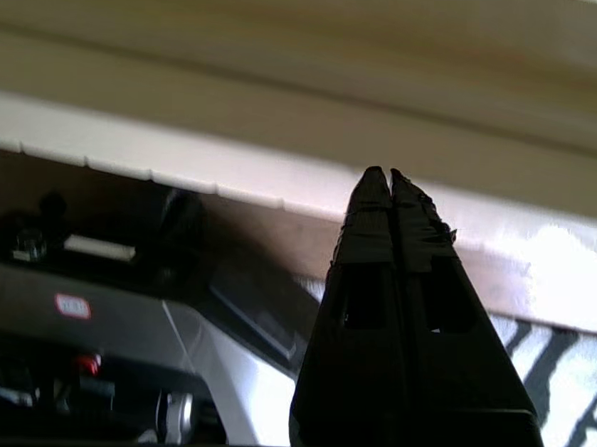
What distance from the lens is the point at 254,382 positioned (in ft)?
1.57

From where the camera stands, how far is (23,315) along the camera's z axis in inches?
19.38

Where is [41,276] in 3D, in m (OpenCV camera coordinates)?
(-0.246, 0.050, 0.467)

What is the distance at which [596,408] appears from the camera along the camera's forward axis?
27.78 inches

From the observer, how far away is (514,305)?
2.161 ft

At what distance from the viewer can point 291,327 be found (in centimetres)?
52.3

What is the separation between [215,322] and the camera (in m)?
0.45

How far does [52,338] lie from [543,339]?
66.0cm

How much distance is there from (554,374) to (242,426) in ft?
1.68

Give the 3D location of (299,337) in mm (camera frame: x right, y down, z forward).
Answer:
(2, 129, 525)

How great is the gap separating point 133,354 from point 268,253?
25.9 centimetres

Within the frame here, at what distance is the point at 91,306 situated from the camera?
18.51 inches

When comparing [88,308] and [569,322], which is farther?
[569,322]

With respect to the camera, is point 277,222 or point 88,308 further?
point 277,222

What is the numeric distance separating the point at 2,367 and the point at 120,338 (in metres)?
0.16

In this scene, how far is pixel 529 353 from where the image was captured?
27.12 inches

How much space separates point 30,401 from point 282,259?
348 mm

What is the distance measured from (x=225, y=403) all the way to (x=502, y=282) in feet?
1.37

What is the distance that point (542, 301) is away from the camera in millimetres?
647

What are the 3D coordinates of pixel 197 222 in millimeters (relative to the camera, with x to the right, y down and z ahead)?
(-138, -2, 653)

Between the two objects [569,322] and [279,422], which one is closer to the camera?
[279,422]
